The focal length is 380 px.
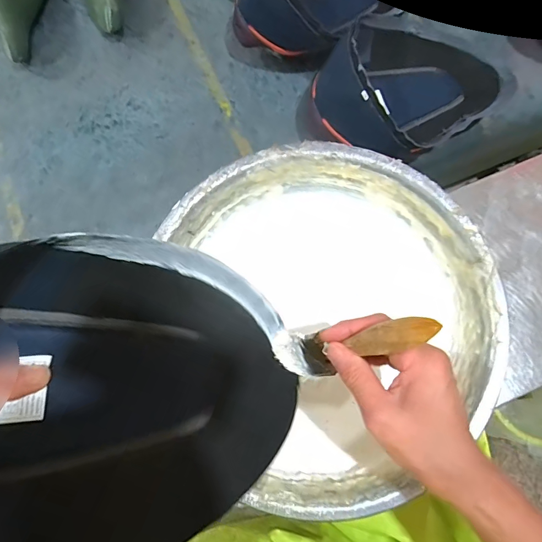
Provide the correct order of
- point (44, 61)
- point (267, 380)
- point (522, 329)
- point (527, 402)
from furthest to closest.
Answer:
1. point (527, 402)
2. point (44, 61)
3. point (522, 329)
4. point (267, 380)

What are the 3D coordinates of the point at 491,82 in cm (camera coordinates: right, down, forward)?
(30.4, -26.1, 52.1)

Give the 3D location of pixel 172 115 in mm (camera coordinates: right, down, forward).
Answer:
(-143, -226, 548)

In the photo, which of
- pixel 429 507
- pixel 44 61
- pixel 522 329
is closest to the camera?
pixel 429 507

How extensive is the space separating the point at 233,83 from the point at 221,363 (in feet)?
1.444

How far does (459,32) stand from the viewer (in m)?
0.562

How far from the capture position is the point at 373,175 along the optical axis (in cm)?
38.3

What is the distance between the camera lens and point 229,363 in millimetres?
295

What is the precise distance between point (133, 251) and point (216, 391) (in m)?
0.129

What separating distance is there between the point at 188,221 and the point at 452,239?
0.260 m

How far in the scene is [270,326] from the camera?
31.5 cm

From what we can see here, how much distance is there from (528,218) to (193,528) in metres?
0.481

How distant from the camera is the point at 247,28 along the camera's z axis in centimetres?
51.0

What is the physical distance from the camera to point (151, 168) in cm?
52.6

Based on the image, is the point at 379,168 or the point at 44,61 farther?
the point at 44,61

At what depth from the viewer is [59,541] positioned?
199mm

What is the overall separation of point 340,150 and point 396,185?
67 mm

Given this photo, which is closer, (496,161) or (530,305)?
(530,305)

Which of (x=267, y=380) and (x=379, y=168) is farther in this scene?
(x=379, y=168)

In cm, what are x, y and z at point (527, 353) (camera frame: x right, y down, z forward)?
(27.9, 9.0, 40.9)

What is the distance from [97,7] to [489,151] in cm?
59.2

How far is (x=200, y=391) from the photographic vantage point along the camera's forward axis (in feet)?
0.907

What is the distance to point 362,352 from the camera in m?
0.261
